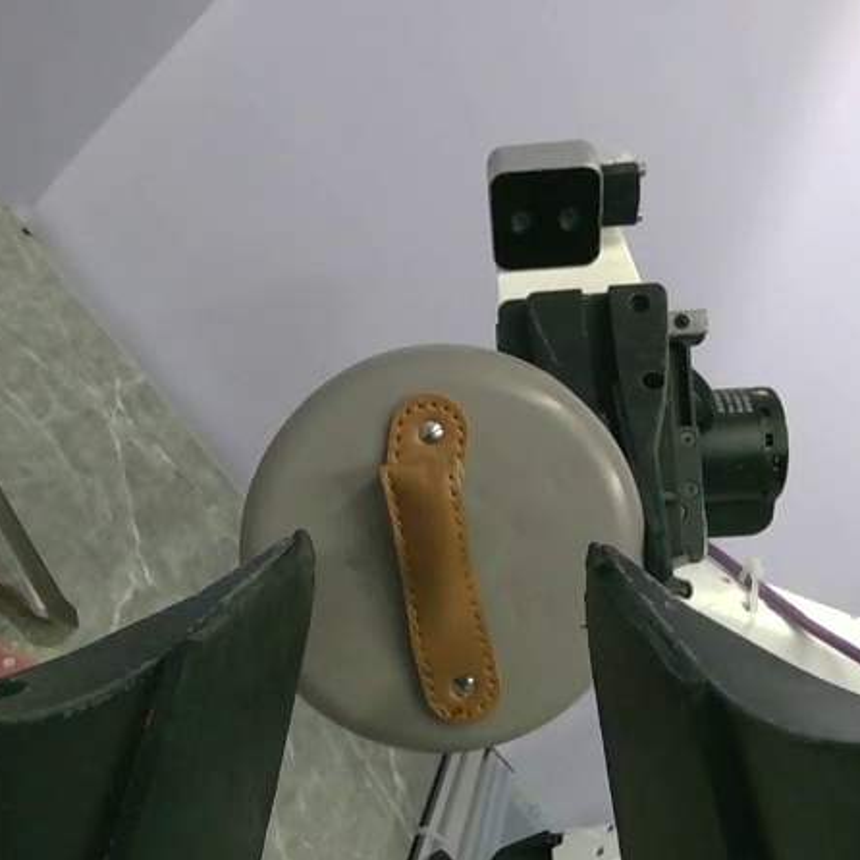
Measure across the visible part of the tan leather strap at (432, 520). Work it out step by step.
Physical size ≈ 7.9 cm
Opposite edges: (417, 395), (458, 722)
Apparent size = √((458 - 417)² + (722 - 395)²) = 330 px
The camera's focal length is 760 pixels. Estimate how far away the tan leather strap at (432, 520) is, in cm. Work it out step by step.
Distance from the camera = focal length · physical size / apparent size = 760 · 7.9 / 330 = 18.2 cm
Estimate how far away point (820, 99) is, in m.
0.642
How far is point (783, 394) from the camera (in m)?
0.717
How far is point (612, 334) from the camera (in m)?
0.261
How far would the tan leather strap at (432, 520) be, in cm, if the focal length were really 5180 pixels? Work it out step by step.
Distance from the camera = focal length · physical size / apparent size = 5180 · 7.9 / 330 = 124.0 cm
